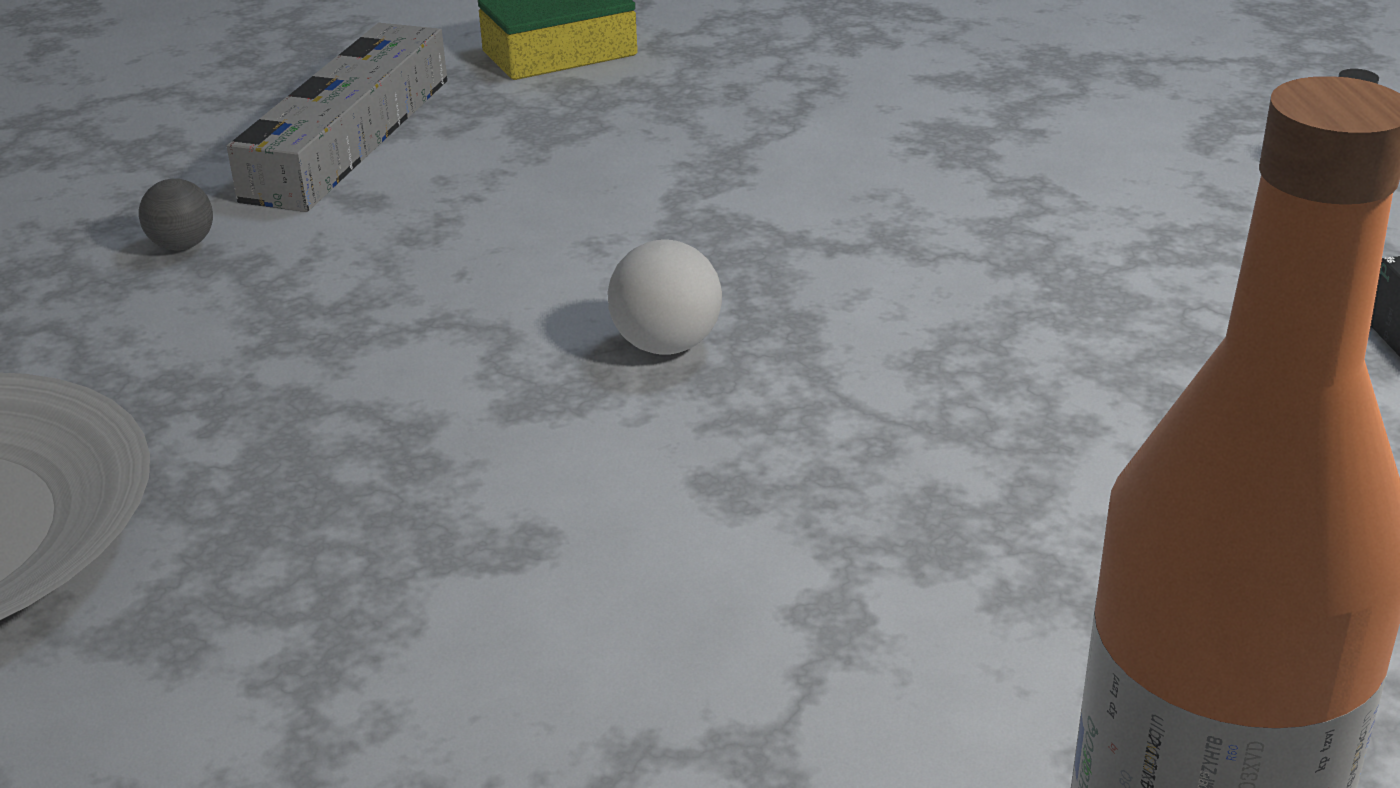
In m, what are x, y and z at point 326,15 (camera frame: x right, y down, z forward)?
(-0.274, -0.278, 1.265)

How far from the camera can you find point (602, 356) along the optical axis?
34.01 inches

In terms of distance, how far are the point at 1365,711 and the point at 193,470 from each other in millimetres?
536

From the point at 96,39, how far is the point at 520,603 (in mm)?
725

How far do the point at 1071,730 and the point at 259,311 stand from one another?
1.602 ft

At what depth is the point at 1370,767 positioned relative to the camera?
0.620 m

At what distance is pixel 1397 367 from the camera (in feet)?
2.749

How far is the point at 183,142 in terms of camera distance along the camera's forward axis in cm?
108.7

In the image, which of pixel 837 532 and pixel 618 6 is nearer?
pixel 837 532

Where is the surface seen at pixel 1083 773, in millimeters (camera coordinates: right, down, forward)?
(108, 107, 484)

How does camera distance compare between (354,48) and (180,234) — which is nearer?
(180,234)

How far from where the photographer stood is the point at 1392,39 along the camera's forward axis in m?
1.179

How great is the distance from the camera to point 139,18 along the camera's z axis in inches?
49.97

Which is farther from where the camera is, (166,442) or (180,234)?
(180,234)

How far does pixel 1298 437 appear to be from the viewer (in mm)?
402

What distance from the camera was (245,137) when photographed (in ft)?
3.284

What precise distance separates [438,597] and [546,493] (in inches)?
3.17
